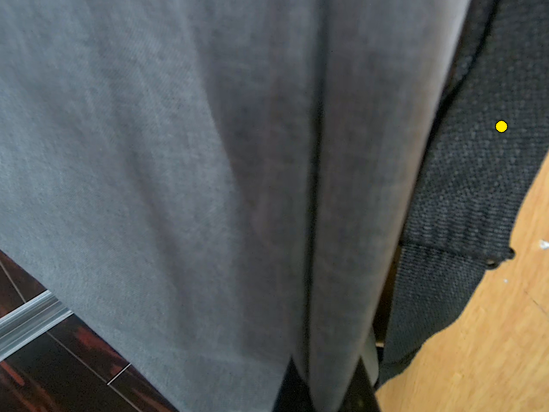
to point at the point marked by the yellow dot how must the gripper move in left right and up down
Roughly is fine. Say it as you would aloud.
Five centimetres to the right, seven centimetres up.
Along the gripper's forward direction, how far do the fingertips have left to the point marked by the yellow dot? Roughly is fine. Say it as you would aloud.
One centimetre.
